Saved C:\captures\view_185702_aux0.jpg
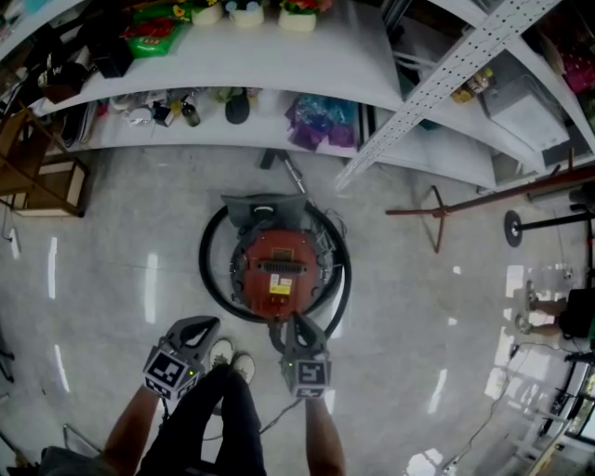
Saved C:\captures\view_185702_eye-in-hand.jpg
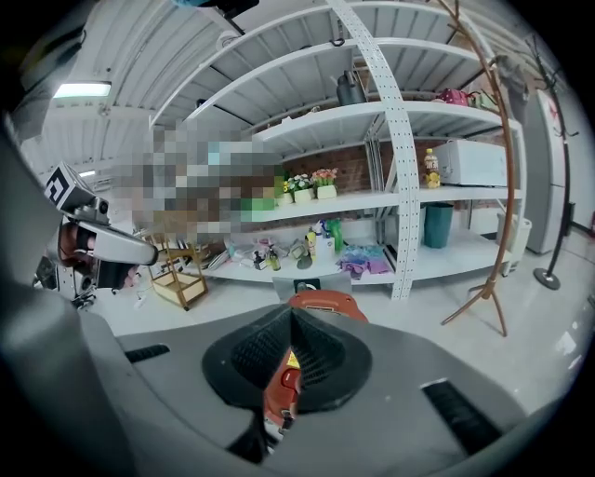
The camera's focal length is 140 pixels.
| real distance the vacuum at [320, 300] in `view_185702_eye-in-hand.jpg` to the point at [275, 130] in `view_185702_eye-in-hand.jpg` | 29.6 in. |
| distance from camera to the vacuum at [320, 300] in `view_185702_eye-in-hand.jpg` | 12.2 in. |
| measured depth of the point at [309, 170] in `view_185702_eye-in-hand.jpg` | 48.2 in. |
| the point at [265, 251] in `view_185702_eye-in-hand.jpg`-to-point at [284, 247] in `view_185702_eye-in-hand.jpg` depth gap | 8.4 in. |
